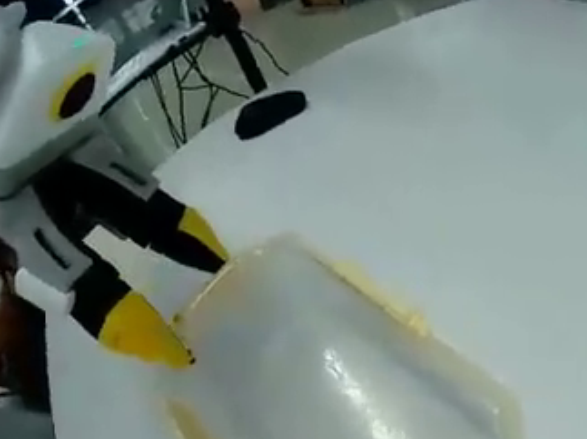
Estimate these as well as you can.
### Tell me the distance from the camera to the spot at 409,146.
362 millimeters

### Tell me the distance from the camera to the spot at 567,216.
233 millimeters

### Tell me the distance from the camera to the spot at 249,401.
237 millimeters

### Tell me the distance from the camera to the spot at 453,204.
285 millimeters

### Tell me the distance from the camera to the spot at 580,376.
154 millimeters

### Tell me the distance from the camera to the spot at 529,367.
173 millimeters

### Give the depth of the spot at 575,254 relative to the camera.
209 millimeters

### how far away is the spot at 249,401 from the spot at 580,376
212 millimeters

